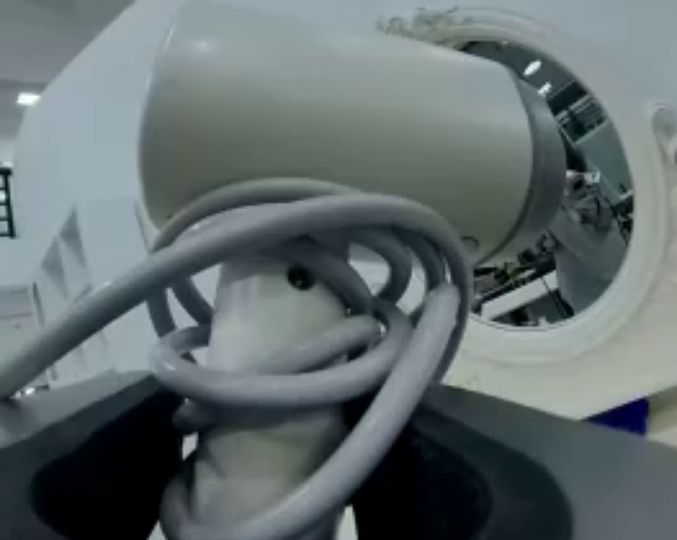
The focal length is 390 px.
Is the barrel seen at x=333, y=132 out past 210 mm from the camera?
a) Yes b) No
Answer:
b)
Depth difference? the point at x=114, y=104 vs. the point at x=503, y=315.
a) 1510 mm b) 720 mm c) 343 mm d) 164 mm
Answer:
b)
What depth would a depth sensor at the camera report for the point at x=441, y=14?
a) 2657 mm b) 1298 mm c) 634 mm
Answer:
c)
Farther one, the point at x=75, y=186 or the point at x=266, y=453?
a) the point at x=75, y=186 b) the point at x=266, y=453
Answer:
a)
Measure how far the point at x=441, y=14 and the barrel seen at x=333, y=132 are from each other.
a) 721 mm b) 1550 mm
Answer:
a)
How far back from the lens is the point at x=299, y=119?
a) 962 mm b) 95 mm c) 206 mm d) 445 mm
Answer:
b)
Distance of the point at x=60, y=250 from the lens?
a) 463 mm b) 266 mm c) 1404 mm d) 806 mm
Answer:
c)
